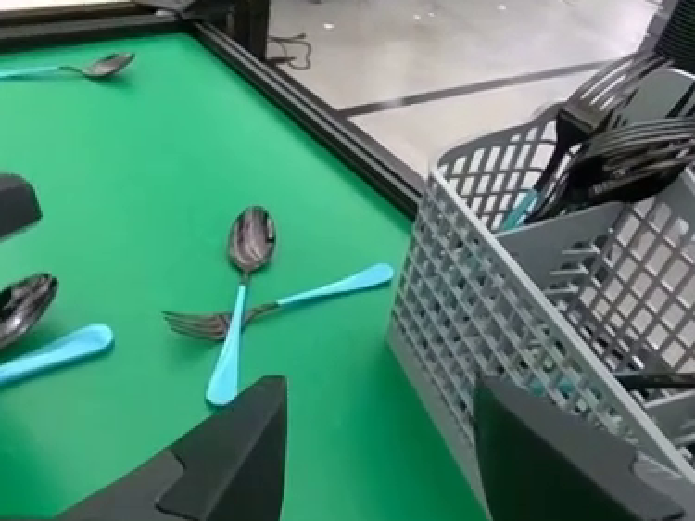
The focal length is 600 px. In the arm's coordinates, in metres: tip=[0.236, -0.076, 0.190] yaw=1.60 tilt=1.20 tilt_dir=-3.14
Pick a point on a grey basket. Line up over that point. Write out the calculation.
Grey basket: pixel (619, 308)
Where the gripper would land: below the picture
Gap right in the picture ~ 0.156 m
Gap up in the picture ~ 0.164 m
Picture right, in the arm's axes = (cos(yaw), sin(yaw)) = (cos(1.60), sin(1.60)) = (-0.029, 1.000)
Picture up, in the arm's axes = (-sin(yaw), cos(yaw)) = (-1.000, -0.029)
Move = gap right * picture right + gap up * picture up = 0.156 * (-0.029, 1.000) + 0.164 * (-1.000, -0.029) = (-0.169, 0.151) m
New position = tip + move = (0.236, -0.076) + (-0.169, 0.151) = (0.067, 0.075) m
Distance to move = sqrt((-0.169)**2 + 0.151**2) = 0.227 m
Lined up to begin with (within 0.02 m)? 0.227 >= 0.02, so no
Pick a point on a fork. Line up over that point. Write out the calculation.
Fork: pixel (284, 299)
Where the gripper would land: below the picture
Gap right in the picture ~ -0.025 m
Gap up in the picture ~ 0.233 m
Picture right, in the arm's axes = (cos(yaw), sin(yaw)) = (cos(1.60), sin(1.60)) = (-0.029, 1.000)
Picture up, in the arm's axes = (-sin(yaw), cos(yaw)) = (-1.000, -0.029)
Move = gap right * picture right + gap up * picture up = -0.025 * (-0.029, 1.000) + 0.233 * (-1.000, -0.029) = (-0.232, -0.032) m
New position = tip + move = (0.236, -0.076) + (-0.232, -0.032) = (0.004, -0.108) m
Distance to move = sqrt((-0.232)**2 + (-0.032)**2) = 0.234 m
Lined up to begin with (within 0.02 m)? 0.234 >= 0.02, so no
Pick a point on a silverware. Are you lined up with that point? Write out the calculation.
Silverware: pixel (240, 308)
Where the gripper would land: below the picture
Gap right in the picture ~ -0.054 m
Gap up in the picture ~ 0.221 m
Picture right, in the arm's axes = (cos(yaw), sin(yaw)) = (cos(1.60), sin(1.60)) = (-0.029, 1.000)
Picture up, in the arm's axes = (-sin(yaw), cos(yaw)) = (-1.000, -0.029)
Move = gap right * picture right + gap up * picture up = -0.054 * (-0.029, 1.000) + 0.221 * (-1.000, -0.029) = (-0.219, -0.060) m
New position = tip + move = (0.236, -0.076) + (-0.219, -0.060) = (0.017, -0.136) m
Distance to move = sqrt((-0.219)**2 + (-0.060)**2) = 0.227 m
Lined up (within 0.02 m)? 0.227 >= 0.02, so no
